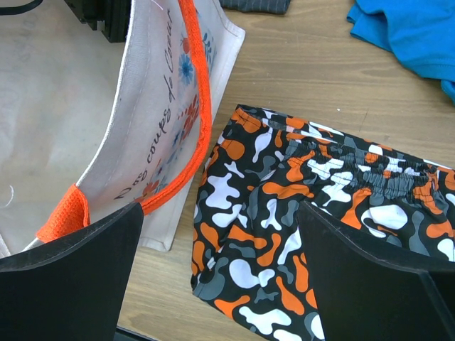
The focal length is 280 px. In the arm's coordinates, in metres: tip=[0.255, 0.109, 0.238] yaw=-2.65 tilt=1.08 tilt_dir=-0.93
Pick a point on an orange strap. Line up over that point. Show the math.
Orange strap: pixel (70, 216)
Going straight down, the gripper lands at: (269, 217)
Error right in the image ≈ -0.086 m
Error up in the image ≈ -0.003 m
Image right, in the arm's axes = (cos(yaw), sin(yaw)) = (cos(-2.65), sin(-2.65)) = (-0.882, -0.472)
Image up, in the arm's axes = (-sin(yaw), cos(yaw)) = (0.472, -0.882)
Move = error right × image right + error up × image up = -0.086 × (-0.882, -0.472) + (-0.003) × (0.472, -0.882) = (0.074, 0.043) m
Goal = tip + move = (0.255, 0.109) + (0.074, 0.043) = (0.329, 0.152) m
Distance to move = √(0.074² + 0.043²) = 0.086 m
Lined up to begin with (within 0.02 m)? 0.086 ≥ 0.02, so no
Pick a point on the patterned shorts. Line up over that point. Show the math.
Patterned shorts: pixel (274, 160)
Going straight down, the gripper lands at: (269, 217)
Error right in the image ≈ 0.006 m
Error up in the image ≈ 0.075 m
Image right, in the arm's axes = (cos(yaw), sin(yaw)) = (cos(-2.65), sin(-2.65)) = (-0.882, -0.472)
Image up, in the arm's axes = (-sin(yaw), cos(yaw)) = (0.472, -0.882)
Move = error right × image right + error up × image up = 0.006 × (-0.882, -0.472) + 0.075 × (0.472, -0.882) = (0.030, -0.069) m
Goal = tip + move = (0.255, 0.109) + (0.030, -0.069) = (0.285, 0.040) m
Distance to move = √(0.030² + (-0.069)²) = 0.075 m
Lined up to begin with (within 0.02 m)? 0.075 ≥ 0.02, so no
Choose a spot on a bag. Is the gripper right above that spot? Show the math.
Bag: pixel (179, 44)
Going straight down, the gripper lands at: (269, 217)
Error right in the image ≈ -0.048 m
Error up in the image ≈ 0.139 m
Image right, in the arm's axes = (cos(yaw), sin(yaw)) = (cos(-2.65), sin(-2.65)) = (-0.882, -0.472)
Image up, in the arm's axes = (-sin(yaw), cos(yaw)) = (0.472, -0.882)
Move = error right × image right + error up × image up = -0.048 × (-0.882, -0.472) + 0.139 × (0.472, -0.882) = (0.108, -0.100) m
Goal = tip + move = (0.255, 0.109) + (0.108, -0.100) = (0.363, 0.009) m
Distance to move = √(0.108² + (-0.100)²) = 0.147 m
Lined up (within 0.02 m)? 0.147 ≥ 0.02, so no
